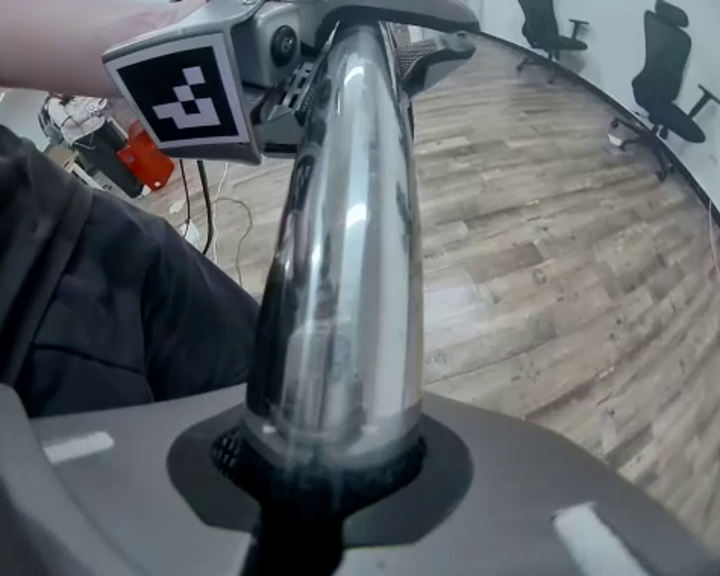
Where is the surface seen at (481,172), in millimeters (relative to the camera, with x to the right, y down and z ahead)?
(655, -591, 1067)

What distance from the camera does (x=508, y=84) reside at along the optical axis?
1.443 metres

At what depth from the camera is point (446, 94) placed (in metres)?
1.433

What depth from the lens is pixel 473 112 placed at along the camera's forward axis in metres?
1.291

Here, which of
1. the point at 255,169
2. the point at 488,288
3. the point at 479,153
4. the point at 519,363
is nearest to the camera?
the point at 519,363

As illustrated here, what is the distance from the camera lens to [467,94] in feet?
4.598

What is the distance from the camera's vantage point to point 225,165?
1459mm

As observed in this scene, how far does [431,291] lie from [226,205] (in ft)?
4.269

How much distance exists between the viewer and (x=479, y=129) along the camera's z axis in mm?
1208

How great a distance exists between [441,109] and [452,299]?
4.639 ft

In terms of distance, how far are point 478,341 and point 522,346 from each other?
167mm

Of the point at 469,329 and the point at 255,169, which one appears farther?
the point at 255,169

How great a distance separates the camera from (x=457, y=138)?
3.915 ft

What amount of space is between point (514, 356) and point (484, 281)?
0.298 meters

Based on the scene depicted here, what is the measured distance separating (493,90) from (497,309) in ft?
6.271

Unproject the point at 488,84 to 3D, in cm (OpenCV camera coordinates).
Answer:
(120.6, -172.8, 145.7)

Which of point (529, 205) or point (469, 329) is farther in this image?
point (529, 205)

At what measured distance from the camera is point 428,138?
1.226 m

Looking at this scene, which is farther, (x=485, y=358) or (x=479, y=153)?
(x=479, y=153)

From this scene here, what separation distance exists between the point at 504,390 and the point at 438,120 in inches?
61.79

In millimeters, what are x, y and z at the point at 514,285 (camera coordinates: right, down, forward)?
(605, 1, 831)

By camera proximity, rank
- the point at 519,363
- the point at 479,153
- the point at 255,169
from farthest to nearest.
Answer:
the point at 255,169 > the point at 479,153 > the point at 519,363

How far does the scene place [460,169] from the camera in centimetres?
109.4
